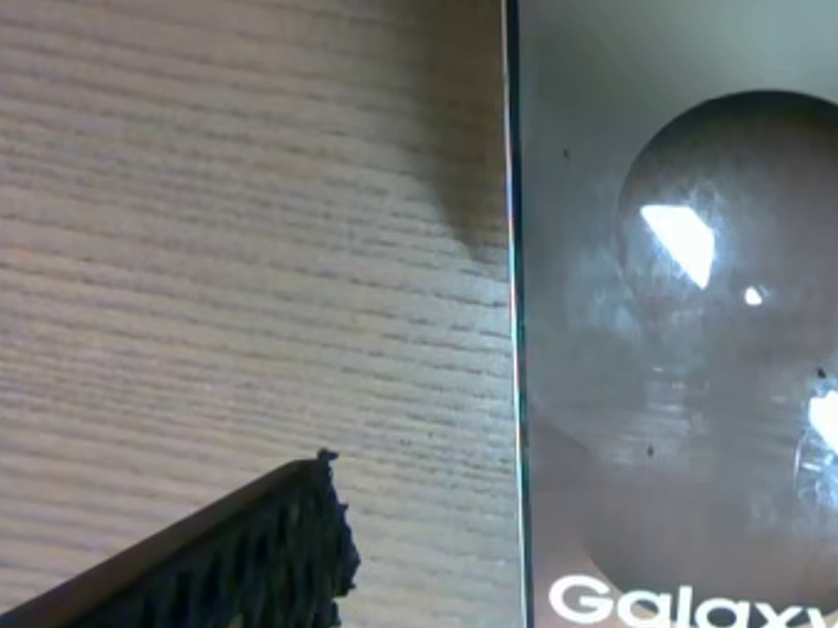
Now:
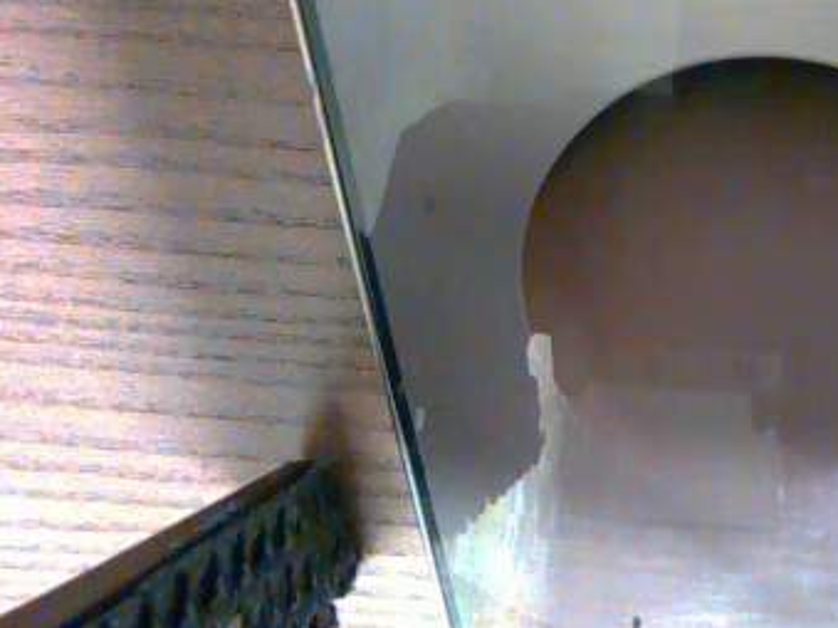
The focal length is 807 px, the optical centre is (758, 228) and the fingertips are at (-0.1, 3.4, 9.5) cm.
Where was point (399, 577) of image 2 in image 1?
[477, 413]
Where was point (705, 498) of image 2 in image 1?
[709, 366]
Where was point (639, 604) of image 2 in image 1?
[654, 439]
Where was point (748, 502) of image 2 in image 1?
[738, 372]
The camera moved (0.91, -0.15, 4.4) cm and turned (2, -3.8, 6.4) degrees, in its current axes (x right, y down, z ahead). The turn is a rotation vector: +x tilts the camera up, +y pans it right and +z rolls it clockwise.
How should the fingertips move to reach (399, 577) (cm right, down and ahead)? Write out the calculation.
Match in image 1: (477, 413)
Lens distortion: small
Without the rotation = (477, 413) rotated by (-2, 3.8, -6.4) degrees = (557, 466)
Parallax in x = 557 - 399 = 158 px
Pixels from centre = 557 - 758 = -201 px
Depth = (focal length * move right - pixels from centre * move ahead) / parallax = (807 * 0.91 - (-201) * 4.4) / 158 = (734.37 - (-884.4)) / 158 = 1618.77 / 158 = 10.2 cm
Right of the camera = (x - centre x) * depth / focal length = (399 - 758) * 10.2 / 807 = -4.5 cm
Down from the camera = (y - centre y) * depth / focal length = (577 - 228) * 10.2 / 807 = 4.4 cm
Offset = (right, down, depth) - fingertips = (-4.5, 4.4, 10.2) - (-0.1, 3.4, 9.5) = (-4.4, 1.0, 0.7) cm
Between the fingers? maybe
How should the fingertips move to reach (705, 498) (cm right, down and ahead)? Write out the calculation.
Match in image 1: (709, 366)
Lens distortion: small
Without the rotation = (709, 366) rotated by (-2, 3.8, -6.4) degrees = (780, 397)
Parallax in y = 397 - 498 = -101 px
Pixels from centre = 397 - 228 = 169 px
Depth = (focal length * move down - pixels from centre * move ahead) / parallax = (807 * (-0.15) - 169 * 4.4) / (-101) = (-121.05 - 743.6) / (-101) = -864.65 / (-101) = 8.6 cm
Right of the camera = (x - centre x) * depth / focal length = (705 - 758) * 8.6 / 807 = -0.6 cm
Down from the camera = (y - centre y) * depth / focal length = (498 - 228) * 8.6 / 807 = 2.9 cm
Offset = (right, down, depth) - fingertips = (-0.6, 2.9, 8.6) - (-0.1, 3.4, 9.5) = (-0.5, -0.5, -0.9) cm
Between the fingers? yes
